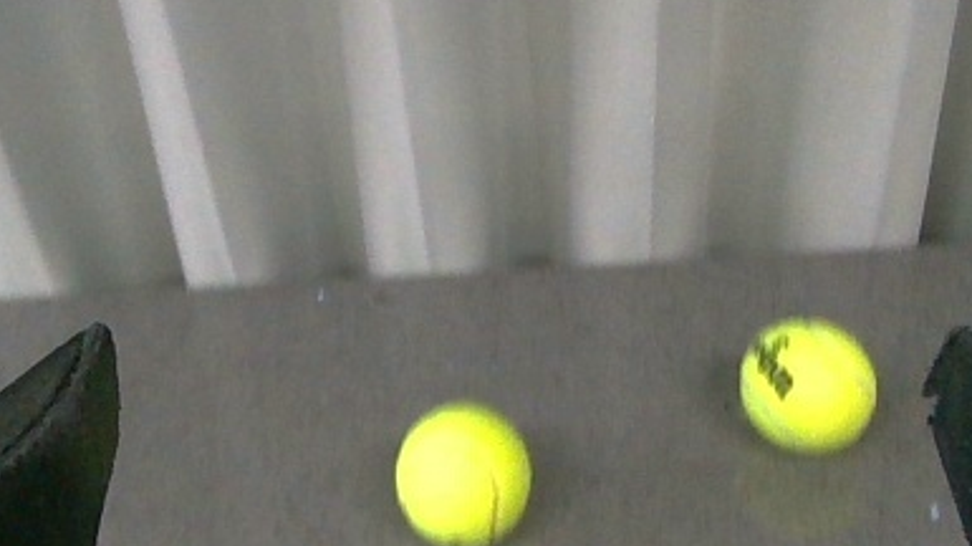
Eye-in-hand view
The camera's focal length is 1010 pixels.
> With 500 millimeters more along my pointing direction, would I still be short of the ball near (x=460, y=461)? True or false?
false
